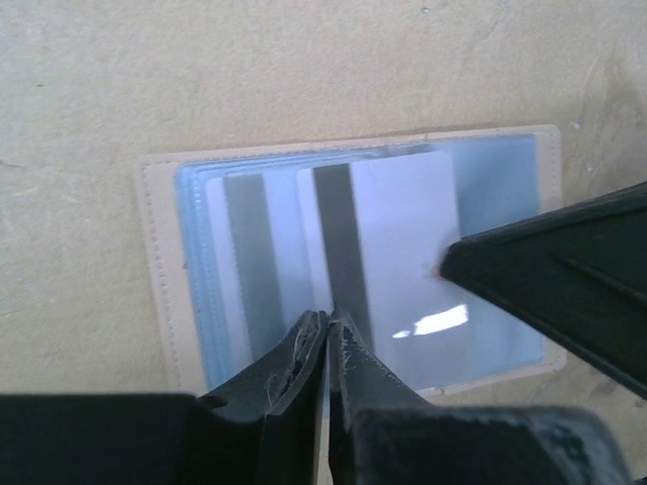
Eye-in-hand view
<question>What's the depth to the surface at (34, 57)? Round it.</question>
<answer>The surface at (34, 57) sits about 5 inches away.</answer>
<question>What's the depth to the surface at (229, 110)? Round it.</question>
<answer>The surface at (229, 110) sits about 6 inches away.</answer>
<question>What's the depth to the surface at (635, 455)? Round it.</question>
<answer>The surface at (635, 455) sits about 8 inches away.</answer>
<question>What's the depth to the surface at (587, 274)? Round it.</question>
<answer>The surface at (587, 274) sits about 5 inches away.</answer>
